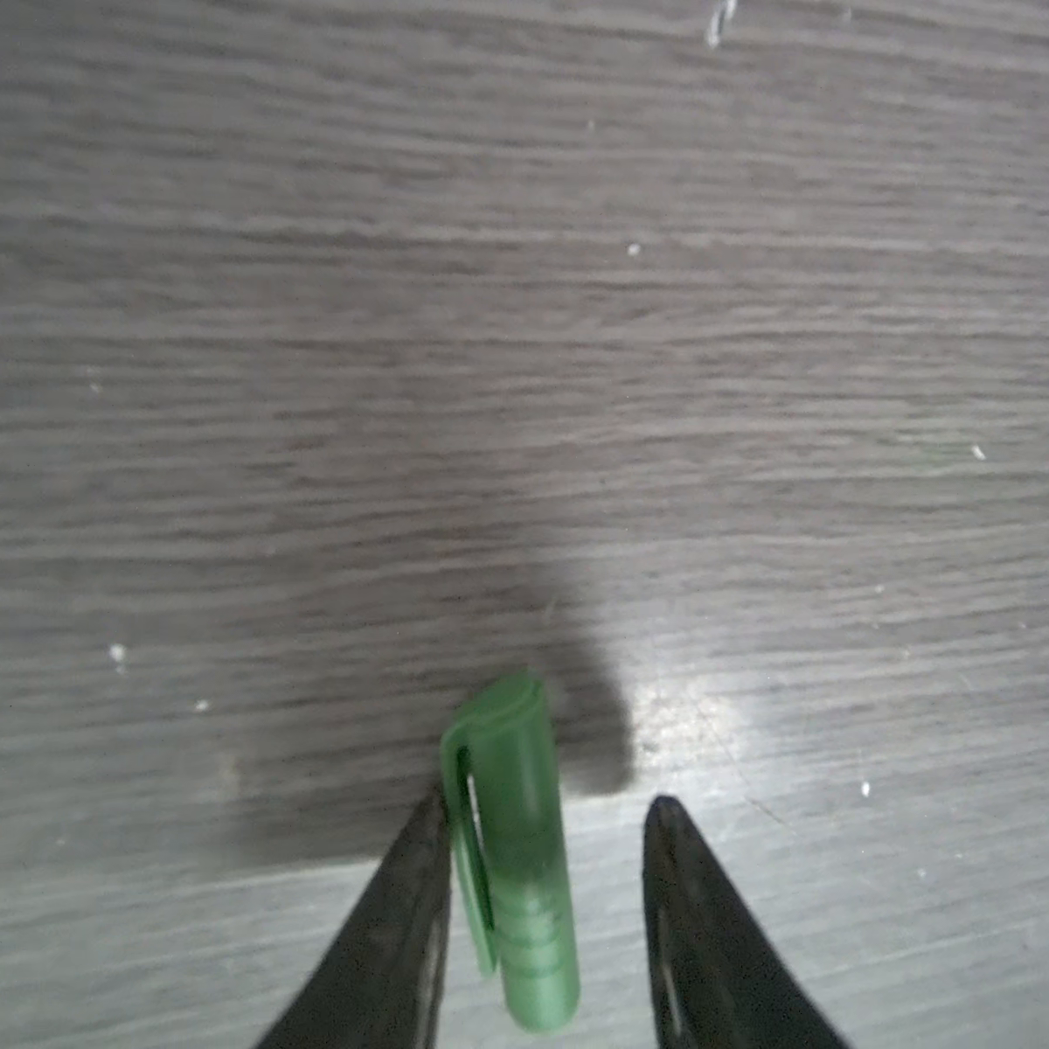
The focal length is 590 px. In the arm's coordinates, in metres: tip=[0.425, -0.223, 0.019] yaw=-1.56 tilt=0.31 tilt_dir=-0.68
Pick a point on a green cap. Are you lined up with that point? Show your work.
Green cap: pixel (496, 745)
Where the gripper would land: (539, 839)
Error right in the image: about -0.007 m
Error up in the image: about 0.020 m
Image right, in the arm's axes = (cos(yaw), sin(yaw)) = (cos(-1.56), sin(-1.56)) = (0.011, -1.000)
Image up, in the arm's axes = (-sin(yaw), cos(yaw)) = (1.000, 0.011)
Move = error right * image right + error up * image up = -0.007 * (0.011, -1.000) + 0.020 * (1.000, 0.011) = (0.020, 0.007) m
New position = tip + move = (0.425, -0.223) + (0.020, 0.007) = (0.445, -0.216) m
Distance to move = sqrt(0.020^2 + 0.007^2) = 0.021 m
Lined up (within 0.02 m)? 0.021 >= 0.02, so no
